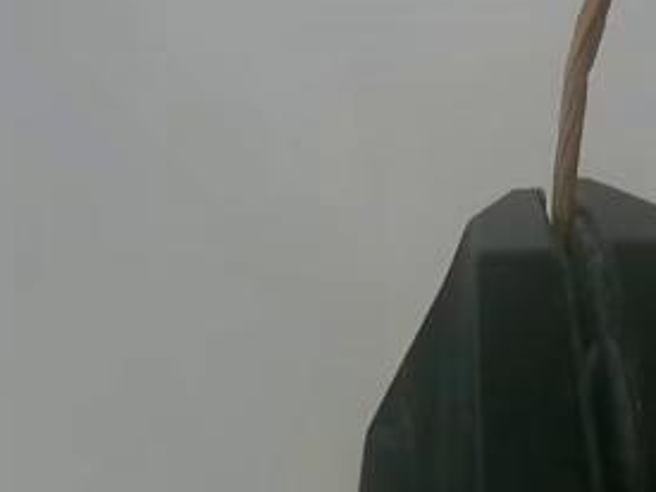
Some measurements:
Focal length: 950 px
depth at pixel (x=540, y=261) ... 7.6 centimetres
pixel (x=576, y=302) depth from viewpoint ... 7.3 centimetres
viewer distance to pixel (x=573, y=306) ... 7.2 centimetres
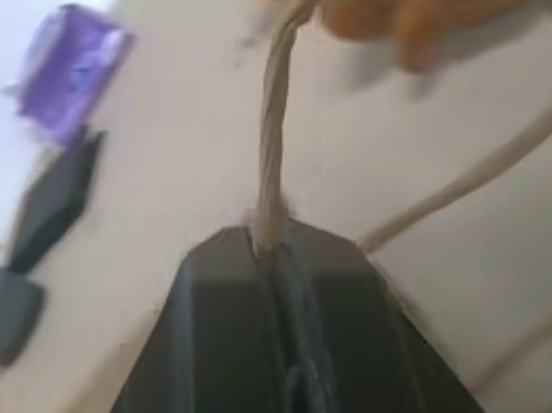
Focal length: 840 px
depth at pixel (x=352, y=401) ... 6.4 centimetres
pixel (x=283, y=397) depth from viewpoint ... 6.6 centimetres
viewer distance to pixel (x=119, y=169) ... 57.4 centimetres
